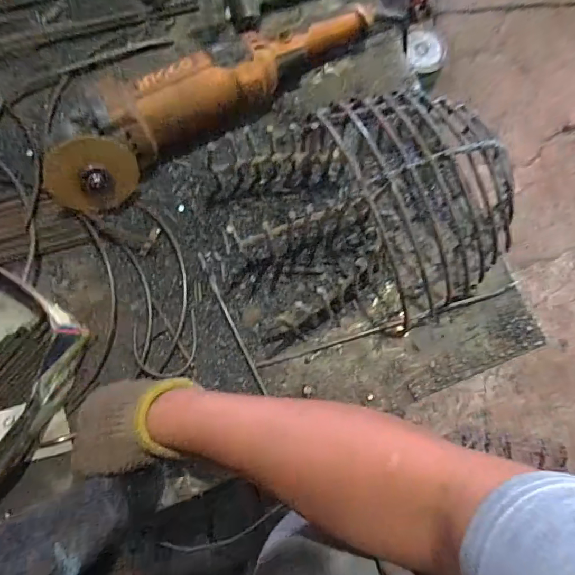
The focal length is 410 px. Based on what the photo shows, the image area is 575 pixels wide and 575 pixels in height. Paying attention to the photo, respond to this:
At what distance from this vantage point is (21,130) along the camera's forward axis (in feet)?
1.52

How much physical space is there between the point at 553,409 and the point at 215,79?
4.728ft

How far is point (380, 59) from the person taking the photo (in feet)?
1.61

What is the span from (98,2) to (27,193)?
0.25 m

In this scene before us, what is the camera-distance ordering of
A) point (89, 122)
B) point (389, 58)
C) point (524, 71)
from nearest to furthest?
point (89, 122)
point (389, 58)
point (524, 71)

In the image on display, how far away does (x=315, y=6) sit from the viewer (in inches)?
20.16

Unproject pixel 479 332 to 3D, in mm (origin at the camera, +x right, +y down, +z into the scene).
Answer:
(203, 49, 422)

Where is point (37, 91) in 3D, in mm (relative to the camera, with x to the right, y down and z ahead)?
(-277, -216, 474)

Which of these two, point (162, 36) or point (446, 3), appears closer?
point (162, 36)

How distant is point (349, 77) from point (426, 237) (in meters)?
0.21

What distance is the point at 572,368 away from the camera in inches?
52.66

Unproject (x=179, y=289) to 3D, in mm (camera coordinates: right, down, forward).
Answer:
(-112, 4, 432)

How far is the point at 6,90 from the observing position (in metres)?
0.47

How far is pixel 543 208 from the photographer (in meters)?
1.45

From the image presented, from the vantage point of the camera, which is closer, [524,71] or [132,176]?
[132,176]

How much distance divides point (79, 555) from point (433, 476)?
0.21m

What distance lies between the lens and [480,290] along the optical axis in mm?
428

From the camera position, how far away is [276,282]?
438 mm

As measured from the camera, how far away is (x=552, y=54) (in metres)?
1.50

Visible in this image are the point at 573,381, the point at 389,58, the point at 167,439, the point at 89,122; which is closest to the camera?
the point at 167,439

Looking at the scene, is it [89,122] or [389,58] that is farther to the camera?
[389,58]

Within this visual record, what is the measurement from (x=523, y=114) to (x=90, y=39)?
1545mm

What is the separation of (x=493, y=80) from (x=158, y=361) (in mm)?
1643
